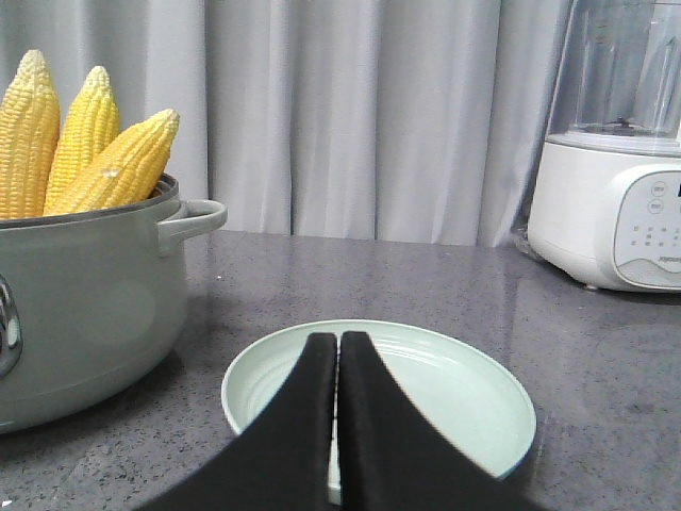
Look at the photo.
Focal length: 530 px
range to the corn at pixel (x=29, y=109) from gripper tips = 41 centimetres
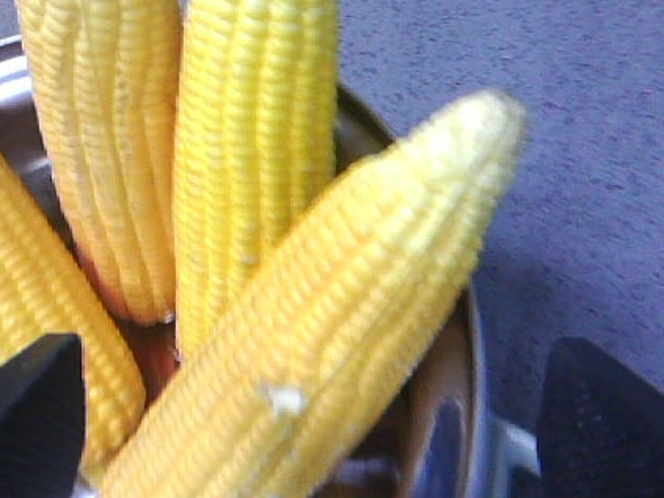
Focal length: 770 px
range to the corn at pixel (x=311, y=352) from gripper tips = 7 centimetres
